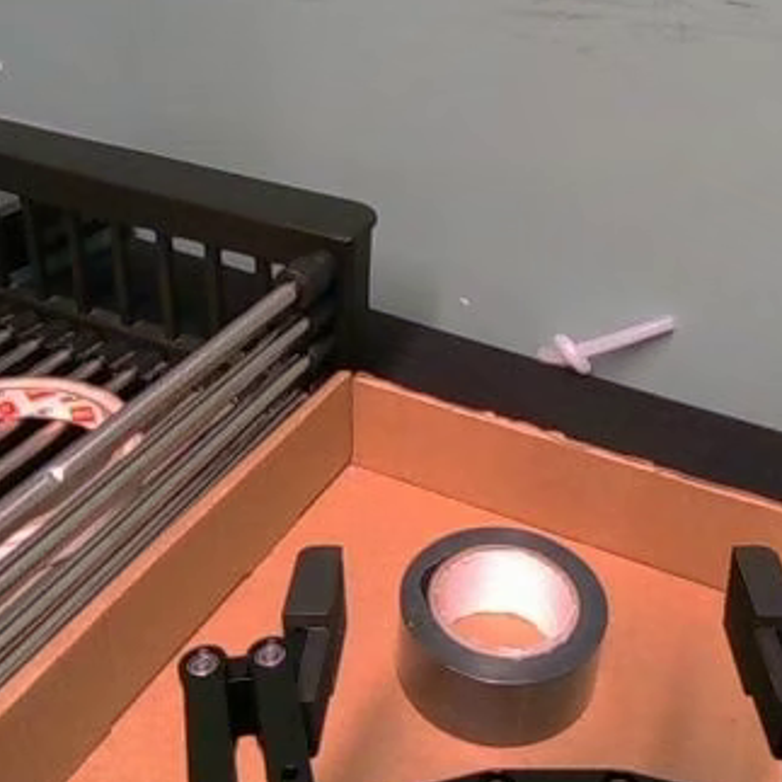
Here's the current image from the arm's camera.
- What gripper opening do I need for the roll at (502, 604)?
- About 5.5 cm across.
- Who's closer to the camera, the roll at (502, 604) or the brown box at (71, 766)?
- The brown box is closer to the camera.
